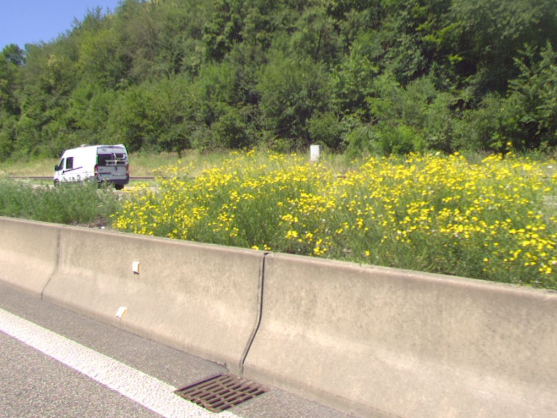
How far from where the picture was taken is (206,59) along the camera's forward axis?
176 feet

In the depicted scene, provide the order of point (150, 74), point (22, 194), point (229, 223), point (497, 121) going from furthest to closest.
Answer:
point (150, 74)
point (497, 121)
point (22, 194)
point (229, 223)

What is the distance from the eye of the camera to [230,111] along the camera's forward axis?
44464 millimetres

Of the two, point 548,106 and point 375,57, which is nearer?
point 548,106

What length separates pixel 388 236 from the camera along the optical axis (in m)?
4.46

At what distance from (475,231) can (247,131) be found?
44.3 m

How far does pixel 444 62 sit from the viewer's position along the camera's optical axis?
128 ft

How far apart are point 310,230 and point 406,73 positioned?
3741 cm

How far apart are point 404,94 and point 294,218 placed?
35.0 m

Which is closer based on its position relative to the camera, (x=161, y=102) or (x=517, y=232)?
(x=517, y=232)

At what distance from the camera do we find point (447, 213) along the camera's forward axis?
3452 millimetres

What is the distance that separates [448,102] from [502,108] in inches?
276

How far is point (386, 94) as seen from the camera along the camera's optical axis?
36.8m

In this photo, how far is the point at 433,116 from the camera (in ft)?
112

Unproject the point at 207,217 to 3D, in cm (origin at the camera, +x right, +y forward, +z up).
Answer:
(-65, 508, -7)

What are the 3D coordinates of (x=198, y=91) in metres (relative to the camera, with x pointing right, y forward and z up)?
(-7.11, 48.34, 10.21)

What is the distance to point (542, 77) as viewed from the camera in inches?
1129

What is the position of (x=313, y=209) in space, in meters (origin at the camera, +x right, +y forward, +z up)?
(0.29, 4.50, 0.00)

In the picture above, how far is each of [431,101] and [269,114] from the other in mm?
12013

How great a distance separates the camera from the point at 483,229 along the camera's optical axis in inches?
134

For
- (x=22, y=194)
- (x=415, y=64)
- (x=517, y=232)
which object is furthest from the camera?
(x=415, y=64)

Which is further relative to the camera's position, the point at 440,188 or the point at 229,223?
the point at 229,223

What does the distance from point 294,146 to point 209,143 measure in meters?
10.9
